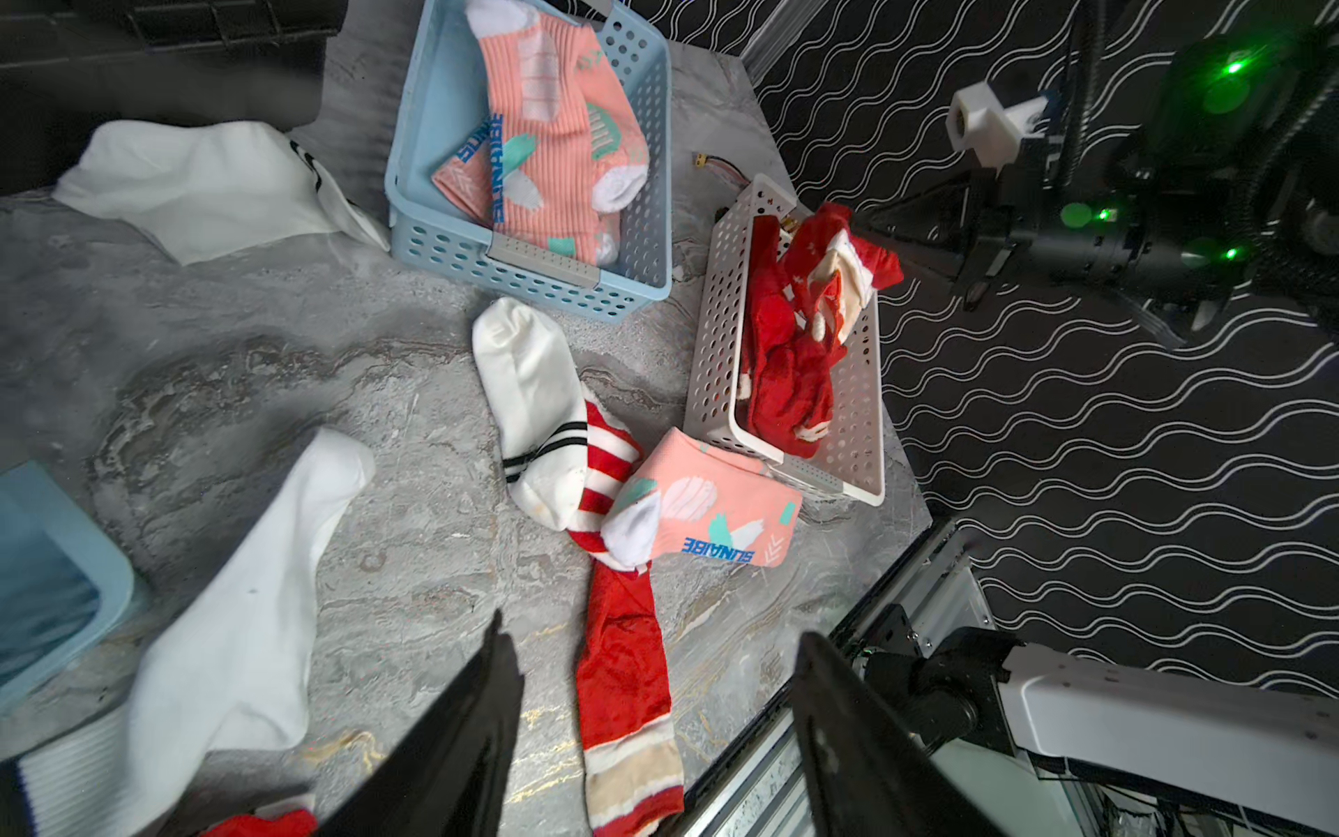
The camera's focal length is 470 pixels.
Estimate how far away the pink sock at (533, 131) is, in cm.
38.1
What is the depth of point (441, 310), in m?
0.363
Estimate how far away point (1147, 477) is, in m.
0.505
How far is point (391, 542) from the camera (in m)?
0.304
